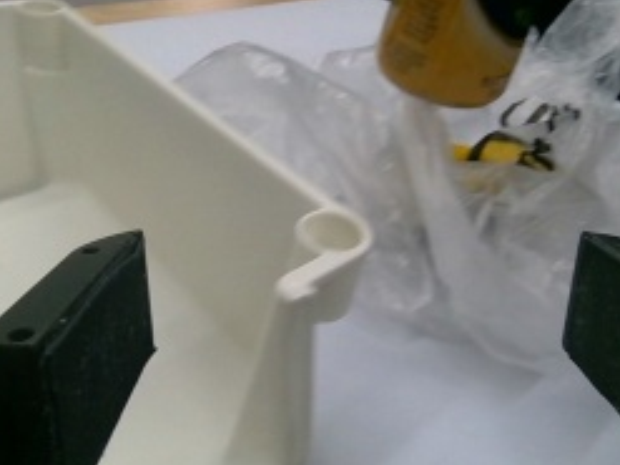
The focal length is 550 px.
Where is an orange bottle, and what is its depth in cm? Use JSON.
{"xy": [445, 56], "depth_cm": 22.0}
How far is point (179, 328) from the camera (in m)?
0.21
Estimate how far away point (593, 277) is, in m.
0.10
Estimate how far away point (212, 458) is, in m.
0.17
